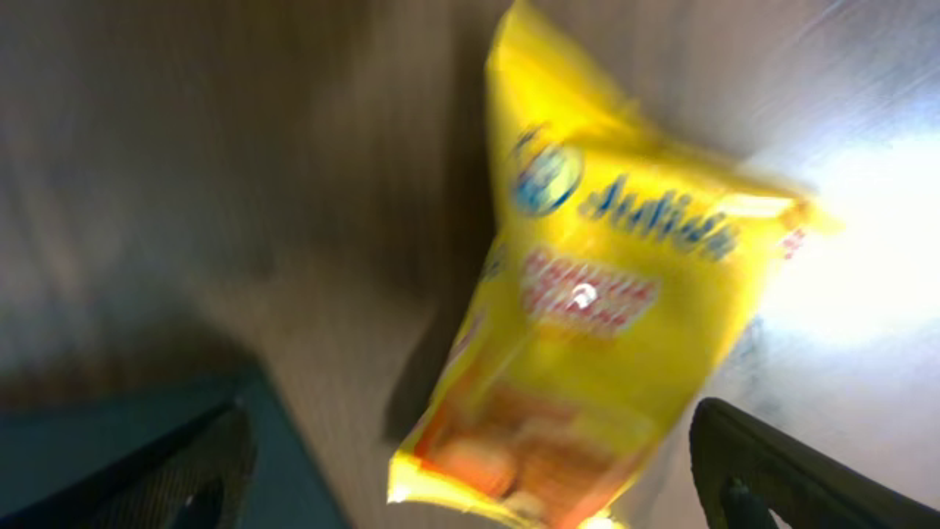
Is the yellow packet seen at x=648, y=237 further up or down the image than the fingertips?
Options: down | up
up
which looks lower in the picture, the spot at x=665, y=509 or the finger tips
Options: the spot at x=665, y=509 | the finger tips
the spot at x=665, y=509
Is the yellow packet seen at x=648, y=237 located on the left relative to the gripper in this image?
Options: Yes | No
No
